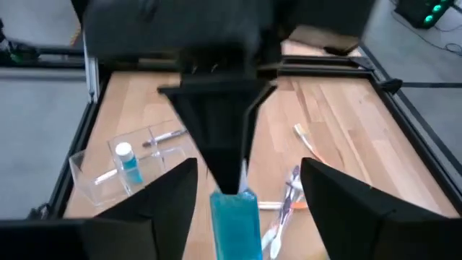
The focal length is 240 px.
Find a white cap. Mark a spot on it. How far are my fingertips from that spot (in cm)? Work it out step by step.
Where the fingertips would meet: pixel (252, 168), depth ≈ 10.9 cm
White cap: pixel (124, 152), depth ≈ 35.2 cm
Forward = object depth − fingertip depth = 35.2 − 10.9 = 24.3 cm
Right of the fingertips ≈ -16.9 cm
Down from the fingertips ≈ 1.7 cm
Distance = √(forward² + right² + down²) = √(24.3² + (-16.9)² + 1.7²) = 29.6 cm
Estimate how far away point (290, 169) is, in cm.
47.0
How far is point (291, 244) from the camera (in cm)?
38.2
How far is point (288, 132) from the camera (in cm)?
52.8
